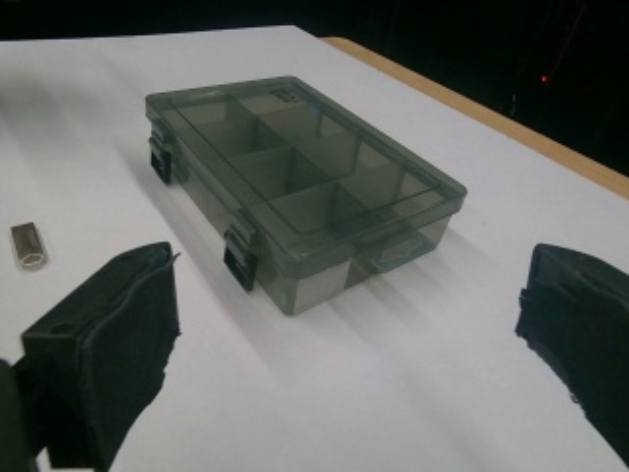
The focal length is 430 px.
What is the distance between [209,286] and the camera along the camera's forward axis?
0.239 meters

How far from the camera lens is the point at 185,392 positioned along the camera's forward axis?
0.189 meters

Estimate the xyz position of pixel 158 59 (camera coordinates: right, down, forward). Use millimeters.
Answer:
(-178, -201, 483)

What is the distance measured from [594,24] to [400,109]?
153.8 centimetres

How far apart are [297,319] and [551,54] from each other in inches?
75.70

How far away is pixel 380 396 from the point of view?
0.202 m

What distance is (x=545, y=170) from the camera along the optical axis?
0.402 metres

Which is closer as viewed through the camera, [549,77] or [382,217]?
[382,217]

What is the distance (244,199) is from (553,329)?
172mm

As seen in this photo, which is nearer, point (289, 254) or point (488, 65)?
point (289, 254)

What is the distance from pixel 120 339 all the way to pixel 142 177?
26.5 centimetres

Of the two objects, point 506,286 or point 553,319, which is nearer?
point 553,319

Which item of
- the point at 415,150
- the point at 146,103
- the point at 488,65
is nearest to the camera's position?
the point at 146,103

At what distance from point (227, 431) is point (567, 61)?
194.7 centimetres

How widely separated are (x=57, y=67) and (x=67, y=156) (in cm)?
17.7

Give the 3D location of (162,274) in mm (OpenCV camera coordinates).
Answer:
(-29, 7, 80)

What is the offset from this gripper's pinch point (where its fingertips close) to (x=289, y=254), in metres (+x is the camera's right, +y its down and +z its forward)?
(-0.020, 0.000, 0.087)

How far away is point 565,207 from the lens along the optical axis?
1.167ft

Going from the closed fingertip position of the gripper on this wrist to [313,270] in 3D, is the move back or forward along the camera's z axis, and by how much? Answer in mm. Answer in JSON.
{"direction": "forward", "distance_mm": 97}

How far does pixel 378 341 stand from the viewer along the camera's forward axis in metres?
0.226

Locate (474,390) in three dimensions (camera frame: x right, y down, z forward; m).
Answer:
(0.079, 0.077, 0.211)

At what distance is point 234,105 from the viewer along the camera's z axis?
1.080 ft

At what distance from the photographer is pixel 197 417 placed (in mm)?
181

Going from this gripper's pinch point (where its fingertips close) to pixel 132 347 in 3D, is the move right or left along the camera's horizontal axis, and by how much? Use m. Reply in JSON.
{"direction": "left", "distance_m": 0.038}

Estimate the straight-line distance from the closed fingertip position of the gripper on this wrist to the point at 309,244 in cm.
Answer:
9.5

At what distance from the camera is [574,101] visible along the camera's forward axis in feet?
5.397

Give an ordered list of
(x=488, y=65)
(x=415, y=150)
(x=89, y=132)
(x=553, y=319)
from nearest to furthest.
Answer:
(x=553, y=319) < (x=89, y=132) < (x=415, y=150) < (x=488, y=65)
